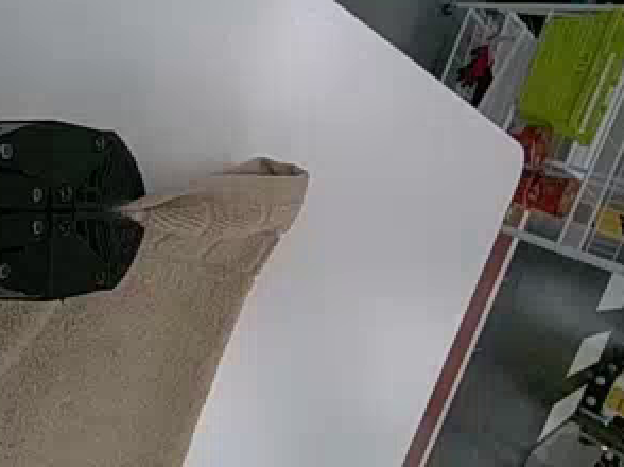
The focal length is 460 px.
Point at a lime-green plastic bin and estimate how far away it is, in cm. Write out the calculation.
Position in the image: (584, 43)
Edge pixels: (538, 52), (613, 82)
Span in pixels = √((613 − 538)² + (82 − 52)²) = 81 px
True span ≈ 23.9 cm
Distance = focal length × true span ÷ span in pixels = 460 × 23.9 ÷ 81 = 135.7 cm
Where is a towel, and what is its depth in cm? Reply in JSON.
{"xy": [73, 378], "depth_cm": 21.8}
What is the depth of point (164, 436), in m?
0.259
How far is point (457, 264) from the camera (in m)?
0.493
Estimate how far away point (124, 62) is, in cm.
19.8
